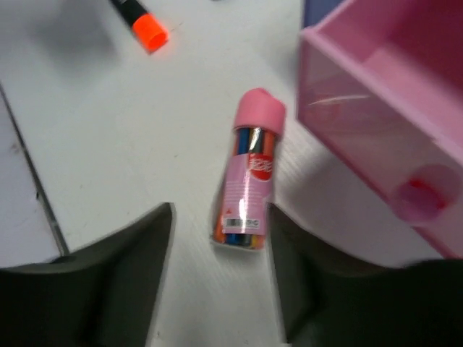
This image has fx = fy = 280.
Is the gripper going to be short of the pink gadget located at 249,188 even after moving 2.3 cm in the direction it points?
Yes.
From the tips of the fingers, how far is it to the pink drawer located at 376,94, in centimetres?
Around 9 cm.
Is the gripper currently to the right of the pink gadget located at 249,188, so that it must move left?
No.
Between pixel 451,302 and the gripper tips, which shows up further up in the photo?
The gripper tips.
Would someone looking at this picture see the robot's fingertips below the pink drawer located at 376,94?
Yes.
